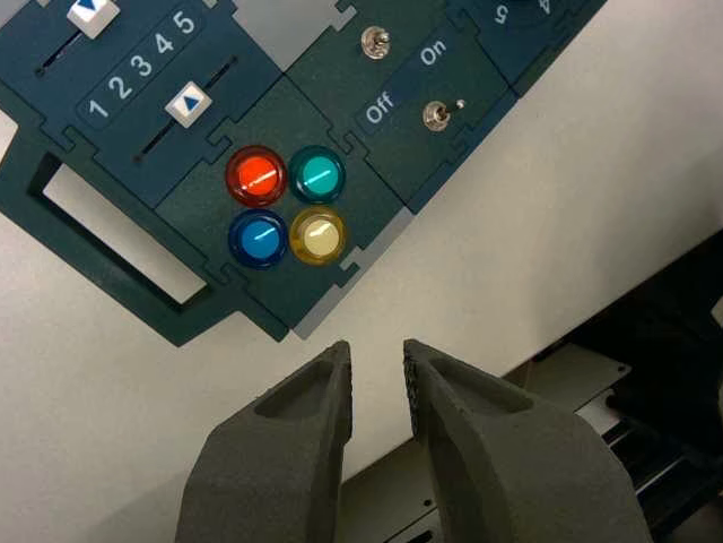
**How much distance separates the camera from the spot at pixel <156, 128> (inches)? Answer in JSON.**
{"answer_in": 9.4}

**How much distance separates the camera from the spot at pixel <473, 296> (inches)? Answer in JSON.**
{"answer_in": 16.7}

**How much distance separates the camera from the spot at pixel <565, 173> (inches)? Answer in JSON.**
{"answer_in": 17.0}

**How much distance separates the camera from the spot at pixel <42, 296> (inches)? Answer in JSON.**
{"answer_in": 12.2}

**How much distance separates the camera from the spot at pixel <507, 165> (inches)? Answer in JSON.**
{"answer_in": 16.2}

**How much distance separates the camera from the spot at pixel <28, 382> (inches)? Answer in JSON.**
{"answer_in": 12.4}

